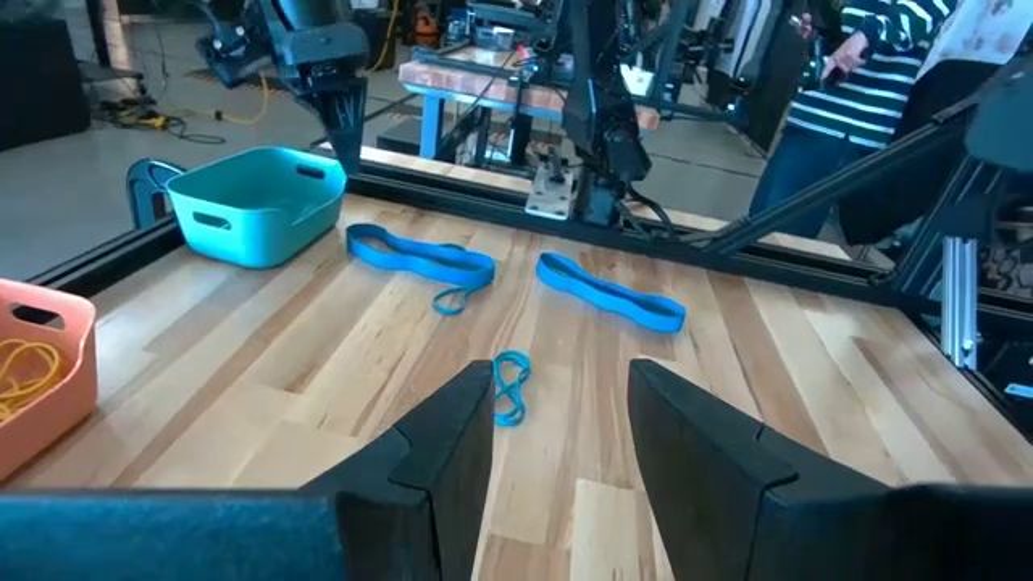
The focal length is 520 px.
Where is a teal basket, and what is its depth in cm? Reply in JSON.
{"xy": [252, 233], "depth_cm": 41.6}
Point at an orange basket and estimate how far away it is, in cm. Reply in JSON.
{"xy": [37, 425], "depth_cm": 25.0}
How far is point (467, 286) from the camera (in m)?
0.47
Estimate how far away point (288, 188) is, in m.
0.54
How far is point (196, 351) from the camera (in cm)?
34.5
